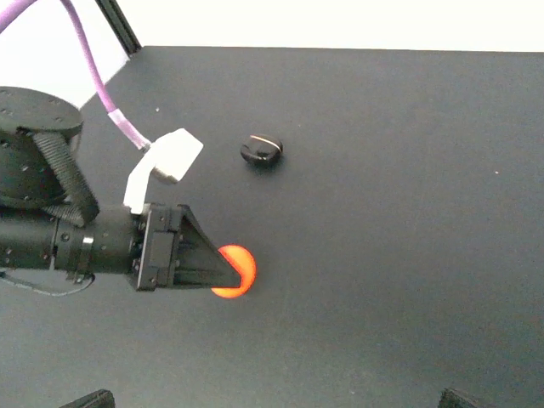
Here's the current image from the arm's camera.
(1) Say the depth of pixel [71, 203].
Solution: 24.0 centimetres
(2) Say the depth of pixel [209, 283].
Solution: 30.9 centimetres
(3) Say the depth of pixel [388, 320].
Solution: 32.5 centimetres
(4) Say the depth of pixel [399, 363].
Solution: 30.2 centimetres
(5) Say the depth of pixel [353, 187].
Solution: 42.5 centimetres
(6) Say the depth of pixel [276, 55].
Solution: 64.4 centimetres
